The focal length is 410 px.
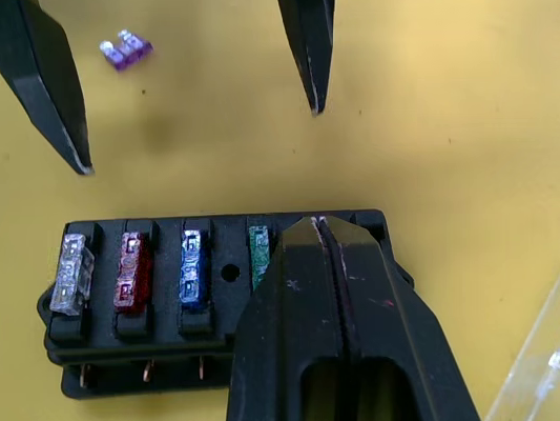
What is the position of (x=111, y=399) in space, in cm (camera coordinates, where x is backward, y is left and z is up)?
(-11.8, 4.8, -5.3)

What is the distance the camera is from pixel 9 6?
103 mm

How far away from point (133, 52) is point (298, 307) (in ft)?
0.469

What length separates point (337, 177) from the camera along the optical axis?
152mm

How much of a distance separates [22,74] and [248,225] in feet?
0.233

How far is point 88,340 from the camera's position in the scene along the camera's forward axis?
0.106 m

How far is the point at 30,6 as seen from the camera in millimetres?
110

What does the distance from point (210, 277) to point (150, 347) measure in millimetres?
23

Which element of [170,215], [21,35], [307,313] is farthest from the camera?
[170,215]

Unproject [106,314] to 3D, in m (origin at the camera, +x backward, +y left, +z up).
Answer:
(-0.109, 0.045, -0.027)

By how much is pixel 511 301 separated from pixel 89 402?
0.133 meters

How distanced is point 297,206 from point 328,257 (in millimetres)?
72

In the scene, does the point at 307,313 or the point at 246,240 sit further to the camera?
the point at 246,240

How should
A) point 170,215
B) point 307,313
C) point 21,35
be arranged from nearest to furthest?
point 307,313 → point 21,35 → point 170,215

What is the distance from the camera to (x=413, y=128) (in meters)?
0.165

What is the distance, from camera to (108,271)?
4.49 inches

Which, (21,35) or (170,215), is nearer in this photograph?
(21,35)

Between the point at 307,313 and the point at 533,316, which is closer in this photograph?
the point at 307,313

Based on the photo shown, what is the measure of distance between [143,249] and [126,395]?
0.041m

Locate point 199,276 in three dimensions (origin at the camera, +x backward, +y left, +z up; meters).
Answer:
(-0.107, 0.021, -0.017)

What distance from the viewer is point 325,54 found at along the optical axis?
119 mm

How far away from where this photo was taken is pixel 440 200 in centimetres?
15.1

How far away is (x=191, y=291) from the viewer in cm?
10.5
